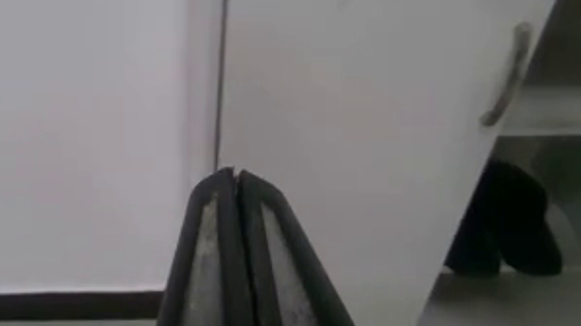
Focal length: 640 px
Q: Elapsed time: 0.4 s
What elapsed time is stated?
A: 0.4 s
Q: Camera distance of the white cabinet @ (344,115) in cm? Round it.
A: 51 cm
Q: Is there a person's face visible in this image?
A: No, there is not.
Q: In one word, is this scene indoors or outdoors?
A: Indoors
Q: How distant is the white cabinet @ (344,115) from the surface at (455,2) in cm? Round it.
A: 11 cm
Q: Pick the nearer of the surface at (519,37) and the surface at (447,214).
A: the surface at (519,37)
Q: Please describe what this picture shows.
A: The picture shows a dark gripper with closed fingers in front of a white cabinet whose handled door is open, revealing shelves and a black object on the right.
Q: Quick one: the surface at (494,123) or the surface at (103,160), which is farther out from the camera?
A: the surface at (103,160)
